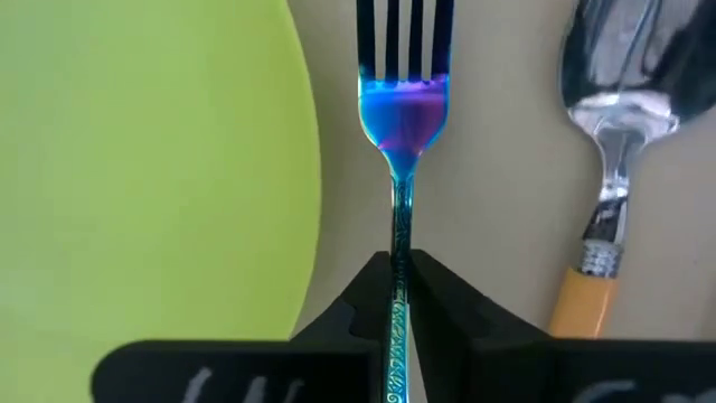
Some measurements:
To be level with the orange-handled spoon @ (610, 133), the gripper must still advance 0.7 cm.
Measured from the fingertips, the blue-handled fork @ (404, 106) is 4.6 cm away.
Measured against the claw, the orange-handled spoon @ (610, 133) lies right.
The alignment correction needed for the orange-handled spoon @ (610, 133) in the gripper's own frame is 6.0 cm right and 3.8 cm up.
